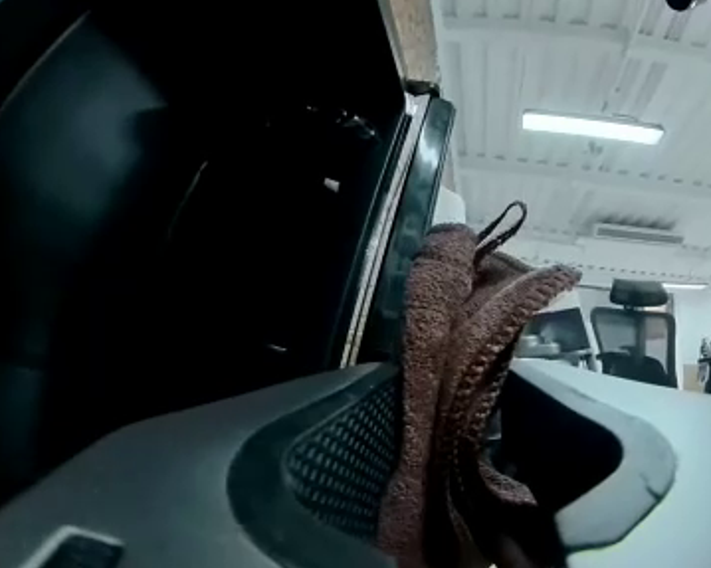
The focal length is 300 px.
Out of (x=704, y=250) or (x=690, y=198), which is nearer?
(x=690, y=198)

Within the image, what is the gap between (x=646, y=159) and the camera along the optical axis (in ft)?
5.861

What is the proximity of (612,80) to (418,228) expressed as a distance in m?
2.327

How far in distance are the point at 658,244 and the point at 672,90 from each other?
2.632m

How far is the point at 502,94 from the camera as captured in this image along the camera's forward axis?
1851 millimetres

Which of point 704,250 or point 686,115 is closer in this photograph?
point 686,115

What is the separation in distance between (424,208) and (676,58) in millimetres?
2357

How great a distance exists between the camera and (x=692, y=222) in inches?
85.91

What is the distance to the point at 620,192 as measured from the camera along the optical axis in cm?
231.9

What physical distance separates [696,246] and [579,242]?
2025 millimetres

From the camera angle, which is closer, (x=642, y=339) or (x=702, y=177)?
(x=642, y=339)

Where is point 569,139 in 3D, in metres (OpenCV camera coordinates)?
(1.902, -1.267, 2.009)

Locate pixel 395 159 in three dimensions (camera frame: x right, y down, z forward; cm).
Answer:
(4.4, -15.5, 35.3)

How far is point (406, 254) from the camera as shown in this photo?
1.083 ft

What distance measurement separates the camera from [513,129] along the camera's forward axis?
7.137 ft

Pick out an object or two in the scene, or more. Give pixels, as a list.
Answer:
- bunched cloth [456,357]

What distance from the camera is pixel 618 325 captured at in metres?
1.210

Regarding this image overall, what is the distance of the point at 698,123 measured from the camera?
1142mm
